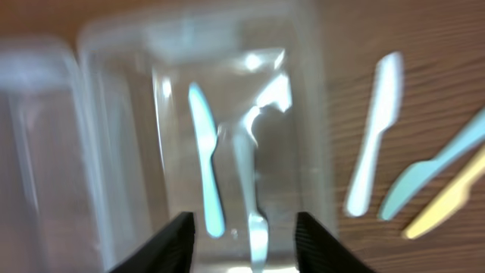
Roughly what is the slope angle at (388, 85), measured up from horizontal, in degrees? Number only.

0

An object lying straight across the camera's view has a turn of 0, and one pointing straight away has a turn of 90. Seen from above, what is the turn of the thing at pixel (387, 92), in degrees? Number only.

79

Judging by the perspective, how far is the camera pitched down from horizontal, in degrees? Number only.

82

